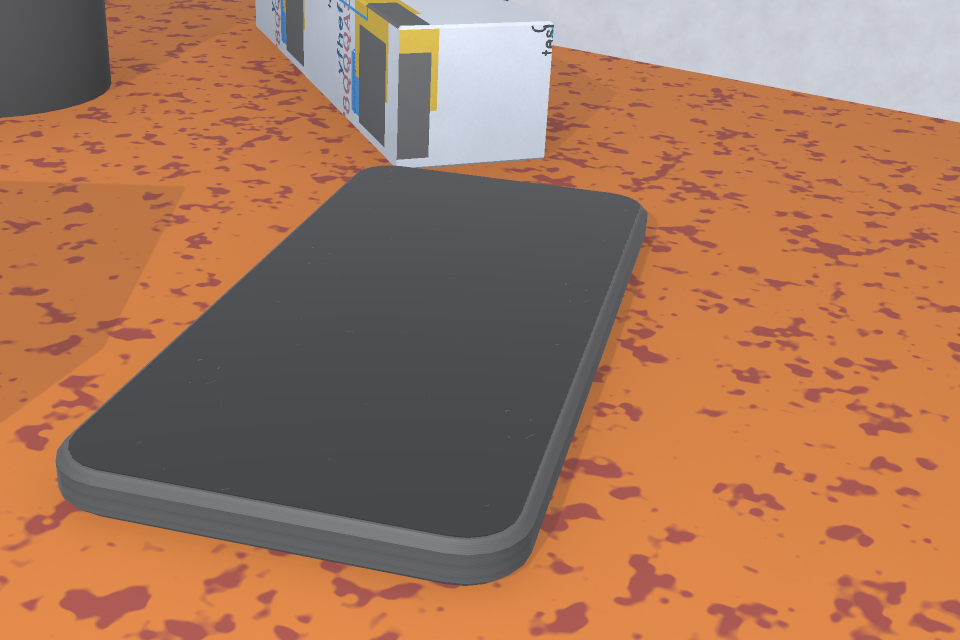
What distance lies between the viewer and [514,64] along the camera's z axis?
1.117 feet

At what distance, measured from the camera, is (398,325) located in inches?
9.21

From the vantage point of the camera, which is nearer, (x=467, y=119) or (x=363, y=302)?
(x=363, y=302)

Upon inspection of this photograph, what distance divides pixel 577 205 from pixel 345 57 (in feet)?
0.371

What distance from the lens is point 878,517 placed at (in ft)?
0.649

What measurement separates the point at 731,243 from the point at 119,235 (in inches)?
5.81

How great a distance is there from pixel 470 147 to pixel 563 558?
0.183 metres

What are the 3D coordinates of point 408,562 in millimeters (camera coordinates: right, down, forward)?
(-10, 34, 175)

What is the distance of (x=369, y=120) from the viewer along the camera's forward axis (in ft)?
1.179

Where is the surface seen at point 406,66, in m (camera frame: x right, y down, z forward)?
(-0.020, -0.068, 0.329)

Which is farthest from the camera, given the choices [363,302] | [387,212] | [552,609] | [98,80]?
[98,80]

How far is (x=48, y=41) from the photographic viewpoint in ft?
1.207

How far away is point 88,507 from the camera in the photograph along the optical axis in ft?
0.609

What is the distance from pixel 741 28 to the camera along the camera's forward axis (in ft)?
9.257

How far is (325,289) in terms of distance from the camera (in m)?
0.247

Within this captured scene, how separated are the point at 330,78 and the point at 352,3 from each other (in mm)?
38

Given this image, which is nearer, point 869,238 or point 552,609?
point 552,609
